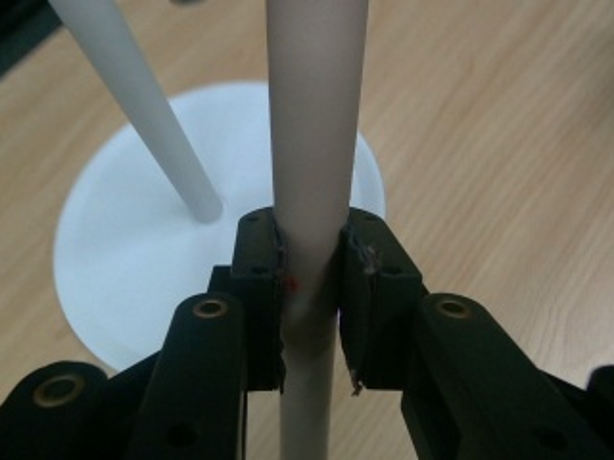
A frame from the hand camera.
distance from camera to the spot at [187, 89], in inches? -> 12.6 inches.
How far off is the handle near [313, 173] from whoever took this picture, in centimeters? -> 8.2 centimeters.
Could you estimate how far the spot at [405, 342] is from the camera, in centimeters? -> 8.0 centimeters.
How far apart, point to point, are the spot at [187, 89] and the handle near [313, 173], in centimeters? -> 27.6 centimeters.
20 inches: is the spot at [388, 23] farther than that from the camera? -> No.
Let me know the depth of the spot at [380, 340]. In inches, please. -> 3.1 inches.
